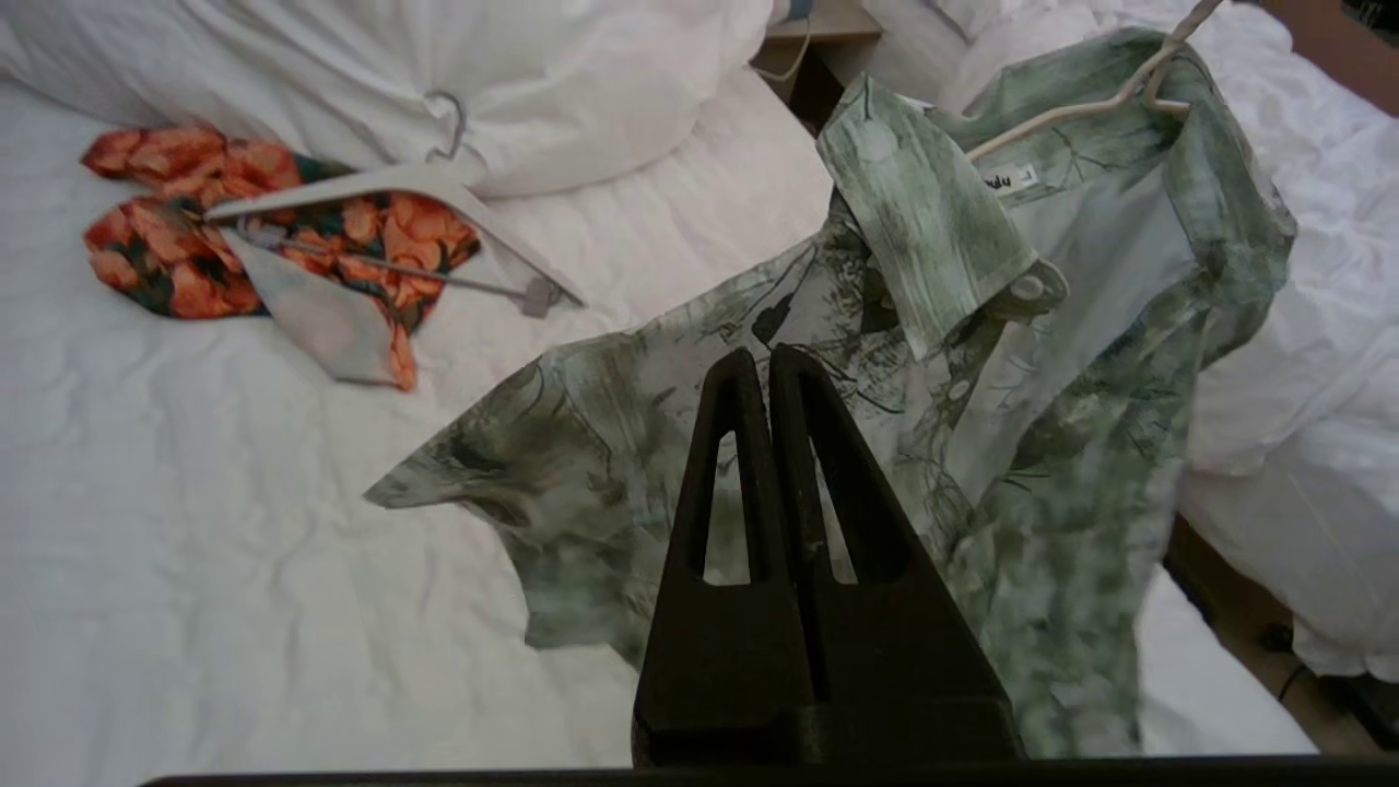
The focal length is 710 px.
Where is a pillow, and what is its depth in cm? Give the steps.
Pixel: (347, 80)
Endpoints: (51, 97), (708, 97)
Apparent size = 708 - 51 = 657 px
Physical size ≈ 84.9 cm
Distance = focal length * physical size / apparent size = 710 * 84.9 / 657 = 91.7 cm
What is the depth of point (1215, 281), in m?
0.272
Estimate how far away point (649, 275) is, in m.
0.937
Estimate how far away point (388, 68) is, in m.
0.846
